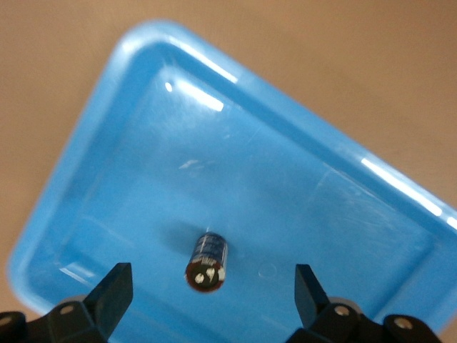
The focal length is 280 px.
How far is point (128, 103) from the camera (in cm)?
21.6
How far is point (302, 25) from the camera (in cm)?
21.0
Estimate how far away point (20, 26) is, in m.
0.22
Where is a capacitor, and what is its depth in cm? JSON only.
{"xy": [208, 261], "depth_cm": 20.3}
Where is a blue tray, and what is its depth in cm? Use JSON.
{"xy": [86, 179], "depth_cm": 22.9}
